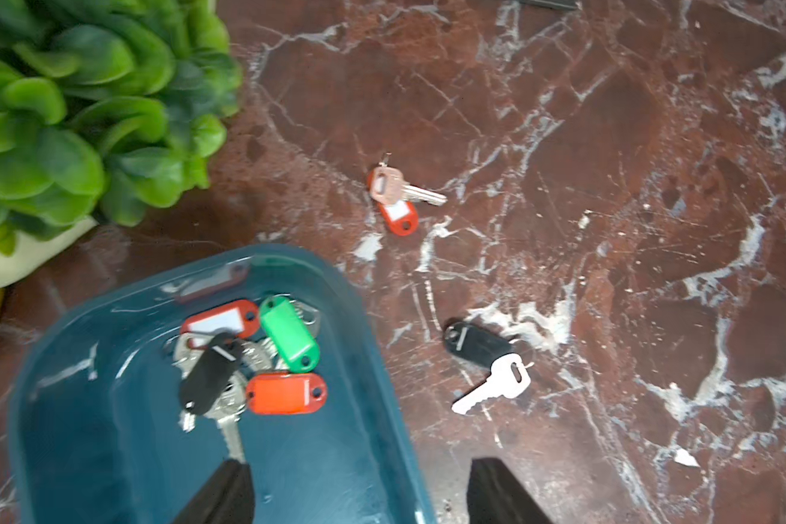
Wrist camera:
**How far does the hand need to go straight ahead to be even with the green-tagged key at (287,332)? Tell me briefly.**
0.138 meters more.

**what's the forward distance to the black-tagged key at (207,379) from the fingertips along the gripper's pointing direction
Tell me briefly.**
0.120 meters or so.

**Estimate the distance from the camera to the red-tagged key at (279,394). Tell me briefly.**
Roughly 0.243 meters.

**What side-to-side motion aligns the claw with the black-tagged key at (207,379)? Tell me briefly.**
From here, 0.090 meters left.

**sideways move needed to align with the green-tagged key at (287,332)? Answer in a sentence.**
I'd say 0.044 meters left.

**How far is the red-tagged key at (279,394) laterally from where the fingertips are? Answer in a sentence.**
I'd say 0.048 meters left.

